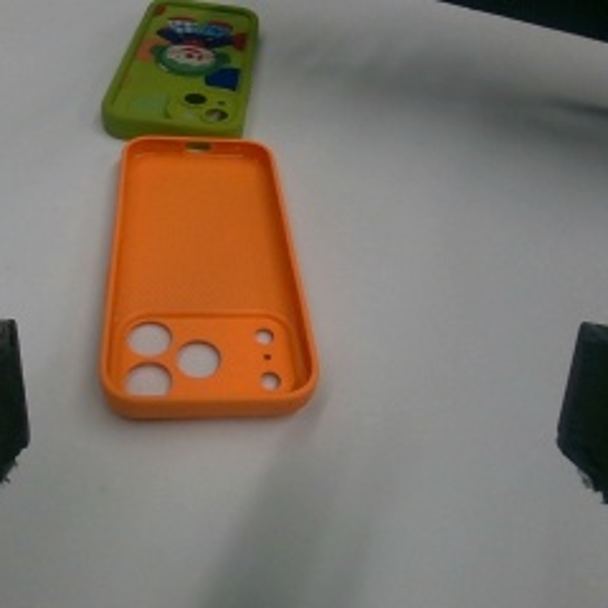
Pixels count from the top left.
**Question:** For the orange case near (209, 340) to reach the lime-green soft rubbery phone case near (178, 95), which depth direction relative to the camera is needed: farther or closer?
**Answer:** farther

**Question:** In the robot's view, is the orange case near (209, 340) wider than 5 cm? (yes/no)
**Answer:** yes

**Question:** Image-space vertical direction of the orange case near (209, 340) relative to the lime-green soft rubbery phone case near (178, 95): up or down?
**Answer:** down

